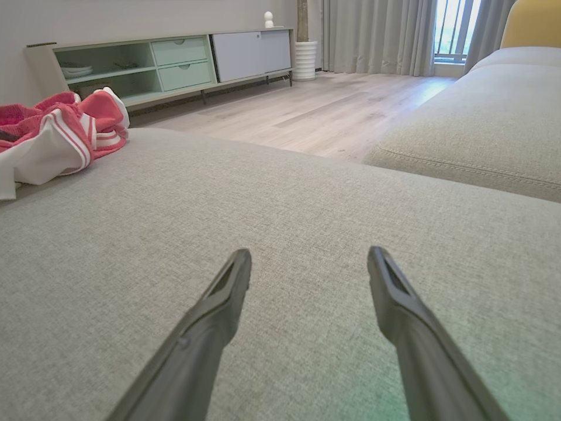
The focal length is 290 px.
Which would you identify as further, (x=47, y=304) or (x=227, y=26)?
(x=227, y=26)

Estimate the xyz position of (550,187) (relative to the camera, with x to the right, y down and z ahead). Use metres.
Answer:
(0.335, -0.030, 0.326)

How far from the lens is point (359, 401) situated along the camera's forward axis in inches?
3.70

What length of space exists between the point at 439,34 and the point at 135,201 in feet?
12.362

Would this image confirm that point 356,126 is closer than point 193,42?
Yes

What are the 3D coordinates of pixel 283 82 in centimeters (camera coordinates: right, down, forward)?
(4.0, -134.0, 314.2)

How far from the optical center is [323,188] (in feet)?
0.794

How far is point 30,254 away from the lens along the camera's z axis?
0.652 ft

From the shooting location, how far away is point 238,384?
0.105 meters

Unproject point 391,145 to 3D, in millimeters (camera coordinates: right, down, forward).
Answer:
(181, -106, 463)

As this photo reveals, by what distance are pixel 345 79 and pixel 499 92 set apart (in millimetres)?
2812

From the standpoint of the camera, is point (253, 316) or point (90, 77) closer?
point (253, 316)

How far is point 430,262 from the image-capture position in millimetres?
149

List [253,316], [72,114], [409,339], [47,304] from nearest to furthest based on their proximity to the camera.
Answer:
1. [409,339]
2. [253,316]
3. [47,304]
4. [72,114]

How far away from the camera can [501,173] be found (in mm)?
360

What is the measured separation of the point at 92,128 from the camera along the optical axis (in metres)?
0.315

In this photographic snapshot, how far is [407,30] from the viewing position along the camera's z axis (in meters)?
3.080

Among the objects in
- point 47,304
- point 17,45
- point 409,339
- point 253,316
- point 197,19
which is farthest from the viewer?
point 197,19

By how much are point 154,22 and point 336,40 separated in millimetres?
2206

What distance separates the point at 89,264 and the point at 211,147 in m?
0.224

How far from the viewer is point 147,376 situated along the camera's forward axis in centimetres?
6.2

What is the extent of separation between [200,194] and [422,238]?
0.174 m

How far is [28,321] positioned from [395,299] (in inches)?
6.99
